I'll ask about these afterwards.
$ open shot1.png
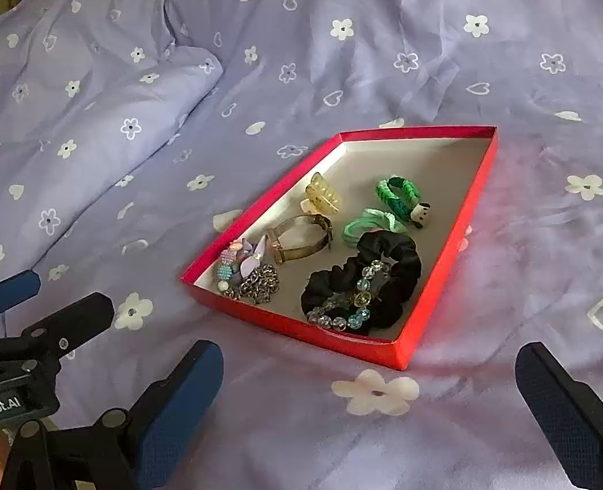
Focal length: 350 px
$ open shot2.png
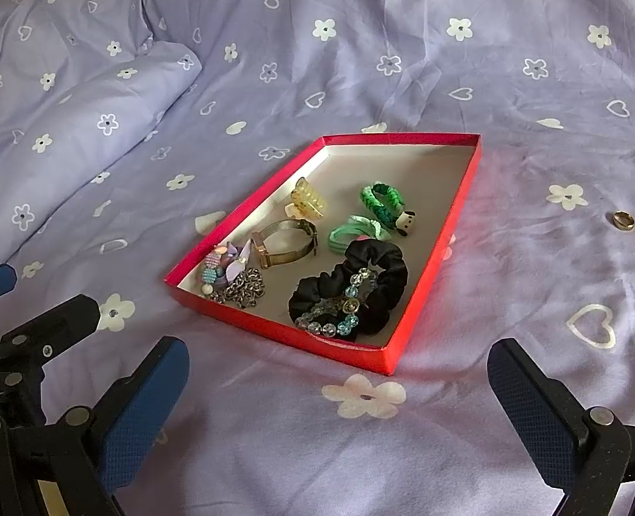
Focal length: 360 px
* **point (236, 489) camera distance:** 144 mm
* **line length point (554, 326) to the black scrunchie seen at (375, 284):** 121 mm
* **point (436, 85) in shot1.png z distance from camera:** 470 mm
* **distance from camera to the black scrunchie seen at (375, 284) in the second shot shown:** 233 mm
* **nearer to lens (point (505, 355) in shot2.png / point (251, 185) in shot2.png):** point (505, 355) in shot2.png
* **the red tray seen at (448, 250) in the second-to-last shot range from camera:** 212 mm
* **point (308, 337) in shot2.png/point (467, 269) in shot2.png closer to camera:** point (308, 337) in shot2.png
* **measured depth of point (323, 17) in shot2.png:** 538 mm
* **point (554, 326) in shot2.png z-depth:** 186 mm
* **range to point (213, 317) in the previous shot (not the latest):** 270 mm
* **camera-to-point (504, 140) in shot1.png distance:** 333 mm
